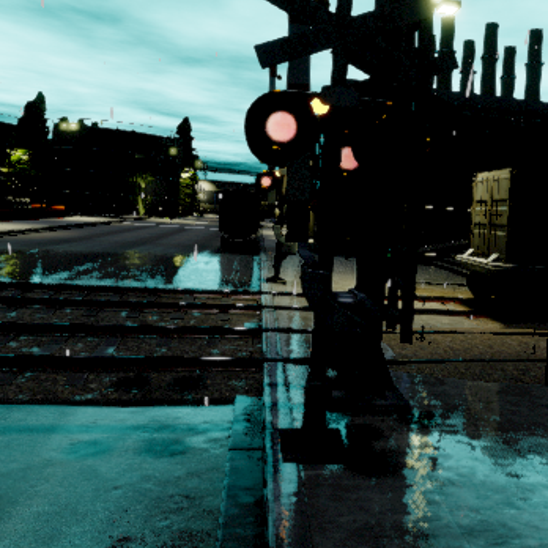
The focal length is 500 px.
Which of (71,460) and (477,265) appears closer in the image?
(71,460)

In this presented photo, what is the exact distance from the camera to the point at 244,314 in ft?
43.5

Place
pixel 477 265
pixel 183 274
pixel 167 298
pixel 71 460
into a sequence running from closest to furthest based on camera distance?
1. pixel 71 460
2. pixel 477 265
3. pixel 167 298
4. pixel 183 274

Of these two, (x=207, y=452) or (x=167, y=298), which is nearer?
(x=207, y=452)

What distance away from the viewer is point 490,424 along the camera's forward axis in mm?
6524

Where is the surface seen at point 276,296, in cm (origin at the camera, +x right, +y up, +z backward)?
(15, -56, -1513)

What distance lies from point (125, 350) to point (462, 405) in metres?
5.95

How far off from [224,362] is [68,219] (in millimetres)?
48455

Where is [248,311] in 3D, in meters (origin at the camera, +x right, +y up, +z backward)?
(-0.56, -0.82, -13.12)

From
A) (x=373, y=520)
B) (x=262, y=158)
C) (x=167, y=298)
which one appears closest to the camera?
(x=373, y=520)

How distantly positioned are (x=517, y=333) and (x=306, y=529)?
846 centimetres

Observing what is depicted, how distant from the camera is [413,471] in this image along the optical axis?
5.37 metres

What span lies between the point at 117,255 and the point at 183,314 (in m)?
14.3

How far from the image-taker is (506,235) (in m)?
13.1

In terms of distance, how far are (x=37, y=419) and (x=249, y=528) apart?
11.8 ft

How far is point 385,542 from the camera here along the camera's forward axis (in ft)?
14.1

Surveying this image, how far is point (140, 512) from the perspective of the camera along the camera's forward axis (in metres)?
5.22

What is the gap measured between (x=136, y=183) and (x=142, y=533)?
7416cm

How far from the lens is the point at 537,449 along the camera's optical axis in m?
5.85

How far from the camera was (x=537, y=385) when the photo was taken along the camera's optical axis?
807cm

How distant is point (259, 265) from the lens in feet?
80.6

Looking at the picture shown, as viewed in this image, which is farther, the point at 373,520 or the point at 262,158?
the point at 262,158

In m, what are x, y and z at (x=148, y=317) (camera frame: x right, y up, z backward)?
(-2.82, -0.88, -12.66)
